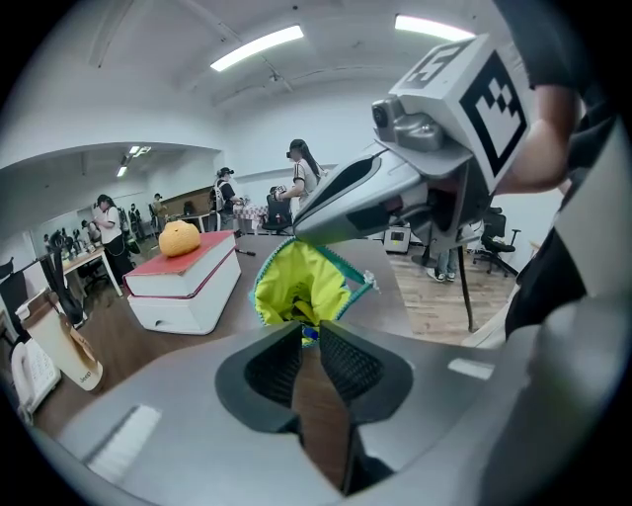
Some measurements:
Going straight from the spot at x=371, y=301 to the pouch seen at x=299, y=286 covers 23 cm.
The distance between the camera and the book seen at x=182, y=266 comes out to 20 cm.
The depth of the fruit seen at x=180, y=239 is 26 cm.
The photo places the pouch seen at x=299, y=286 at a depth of 15 cm.
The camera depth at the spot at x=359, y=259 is 51 cm.
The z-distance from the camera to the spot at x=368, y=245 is 64 cm.
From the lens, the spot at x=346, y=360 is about 8 cm away.
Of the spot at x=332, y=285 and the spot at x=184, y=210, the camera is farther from the spot at x=184, y=210.
